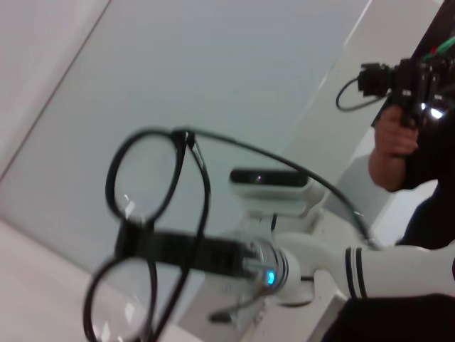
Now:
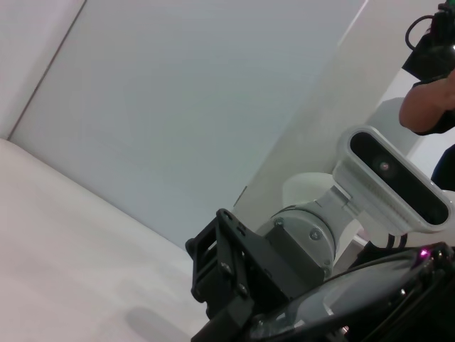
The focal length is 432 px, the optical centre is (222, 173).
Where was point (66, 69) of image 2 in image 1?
[43, 138]
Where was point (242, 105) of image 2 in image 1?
[217, 169]
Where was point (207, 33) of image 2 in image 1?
[181, 102]
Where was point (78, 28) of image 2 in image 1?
[56, 100]
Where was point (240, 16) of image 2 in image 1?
[212, 86]
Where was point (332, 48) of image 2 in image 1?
[299, 114]
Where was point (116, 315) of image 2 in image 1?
out of view
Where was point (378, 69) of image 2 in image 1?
[348, 128]
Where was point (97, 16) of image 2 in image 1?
[75, 88]
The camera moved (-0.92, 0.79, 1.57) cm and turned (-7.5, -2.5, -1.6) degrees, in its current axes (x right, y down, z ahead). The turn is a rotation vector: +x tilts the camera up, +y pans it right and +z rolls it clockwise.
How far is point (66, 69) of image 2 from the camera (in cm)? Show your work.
In image 1: (43, 138)
Lens distortion: small
With the camera's turn undone = (43, 138) rotated by (7.5, 2.5, 1.6) degrees = (63, 76)
Parallax in y = 76 − 69 = 7 px, too small to triangulate
Depth ≈ 73.0 cm
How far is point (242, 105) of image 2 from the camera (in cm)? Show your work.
In image 1: (217, 169)
Lens distortion: small
With the camera's turn undone = (217, 169) rotated by (7.5, 2.5, 1.6) degrees = (237, 112)
Parallax in y = 112 − 105 = 7 px, too small to triangulate
Depth ≈ 72.8 cm
